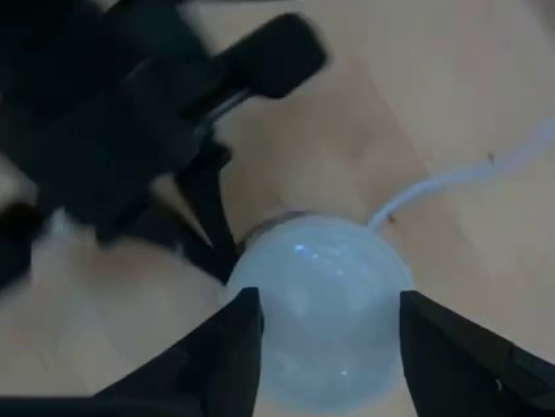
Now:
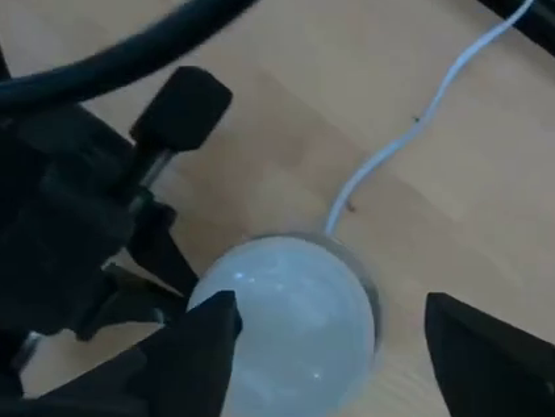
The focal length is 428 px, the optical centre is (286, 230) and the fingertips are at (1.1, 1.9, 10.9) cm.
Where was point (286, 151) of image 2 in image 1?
[348, 140]
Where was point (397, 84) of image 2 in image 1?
[485, 116]
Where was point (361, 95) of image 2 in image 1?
[443, 112]
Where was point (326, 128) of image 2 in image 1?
[398, 135]
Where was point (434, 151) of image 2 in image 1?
[496, 197]
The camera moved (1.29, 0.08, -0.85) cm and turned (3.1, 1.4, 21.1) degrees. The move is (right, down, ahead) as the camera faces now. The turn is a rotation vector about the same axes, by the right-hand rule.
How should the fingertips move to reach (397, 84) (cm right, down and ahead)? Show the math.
Same point in image 1: (485, 116)
Lens distortion: small
Without the rotation = (485, 116) rotated by (-3.1, -1.4, -21.1) degrees = (421, 81)
Disparity in x = 421 - 397 = 24 px
Pixels from centre = 421 - 286 = 135 px
Depth = (focal length * move right - pixels from centre * move ahead) / disparity = (428 * 1.29 - 135 * (-0.85)) / 24 = (552.12 - (-114.75)) / 24 = 666.87 / 24 = 27.8 cm
Right of the camera = (x - centre x) * depth / focal length = (397 - 286) * 27.8 / 428 = 7.2 cm
Down from the camera = (y - centre y) * depth / focal length = (84 - 230) * 27.8 / 428 = -9.5 cm
From the fingertips = (right, down, depth) - fingertips = (7.2, -9.5, 27.8) - (1.1, 1.9, 10.9) = (6.1, -11.4, 16.9) cm
Would closing now pinch that exact spot? no
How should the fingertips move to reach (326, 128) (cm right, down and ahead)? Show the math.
Same point in image 1: (398, 135)
Lens distortion: small
Without the rotation = (398, 135) rotated by (-3.1, -1.4, -21.1) degrees = (349, 128)
Disparity in x = 349 - 326 = 23 px
Pixels from centre = 349 - 286 = 63 px
Depth = (focal length * move right - pixels from centre * move ahead) / disparity = (428 * 1.29 - 63 * (-0.85)) / 23 = (552.12 - (-53.55)) / 23 = 605.67 / 23 = 26.3 cm
Right of the camera = (x - centre x) * depth / focal length = (326 - 286) * 26.3 / 428 = 2.5 cm
Down from the camera = (y - centre y) * depth / focal length = (128 - 230) * 26.3 / 428 = -6.3 cm
From the fingertips = (right, down, depth) - fingertips = (2.5, -6.3, 26.3) - (1.1, 1.9, 10.9) = (1.4, -8.2, 15.4) cm
Would closing now pinch that exact spot? no
